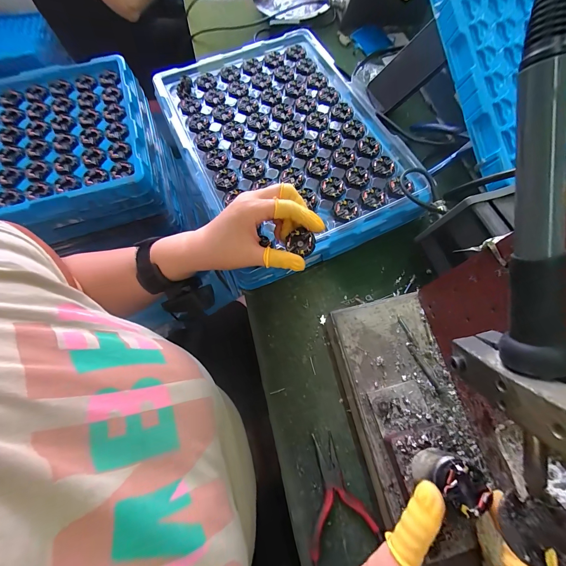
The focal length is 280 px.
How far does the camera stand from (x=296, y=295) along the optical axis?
14.30 inches

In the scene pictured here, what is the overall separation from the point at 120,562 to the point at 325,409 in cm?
21.0

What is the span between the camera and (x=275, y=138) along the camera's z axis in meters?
0.402

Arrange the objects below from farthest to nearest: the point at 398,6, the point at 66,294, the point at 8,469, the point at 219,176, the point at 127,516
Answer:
the point at 398,6, the point at 219,176, the point at 66,294, the point at 127,516, the point at 8,469

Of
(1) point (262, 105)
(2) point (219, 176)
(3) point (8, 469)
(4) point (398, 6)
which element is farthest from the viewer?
(4) point (398, 6)

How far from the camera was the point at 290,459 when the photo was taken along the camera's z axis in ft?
0.986

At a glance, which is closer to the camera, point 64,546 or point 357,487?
point 64,546

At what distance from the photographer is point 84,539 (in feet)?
0.512

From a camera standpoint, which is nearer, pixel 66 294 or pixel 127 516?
pixel 127 516

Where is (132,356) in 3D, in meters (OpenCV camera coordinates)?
(-0.125, 0.061, 0.237)

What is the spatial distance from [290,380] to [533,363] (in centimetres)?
25.2

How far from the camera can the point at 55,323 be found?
0.210 metres

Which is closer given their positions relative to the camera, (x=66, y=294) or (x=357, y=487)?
(x=66, y=294)

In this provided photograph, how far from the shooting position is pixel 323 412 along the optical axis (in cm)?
31.7

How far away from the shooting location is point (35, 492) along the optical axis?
146 mm

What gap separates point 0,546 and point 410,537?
0.707 ft

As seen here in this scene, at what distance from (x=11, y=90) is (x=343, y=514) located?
75.4cm

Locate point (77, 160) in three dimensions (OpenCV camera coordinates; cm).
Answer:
(-29.4, -17.5, 40.8)

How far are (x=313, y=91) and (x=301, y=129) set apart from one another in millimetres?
77

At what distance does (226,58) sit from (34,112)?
0.311 metres

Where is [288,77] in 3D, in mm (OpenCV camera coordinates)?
(9, -325, 449)

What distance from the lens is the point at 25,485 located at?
0.144 metres

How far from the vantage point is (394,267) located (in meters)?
0.379
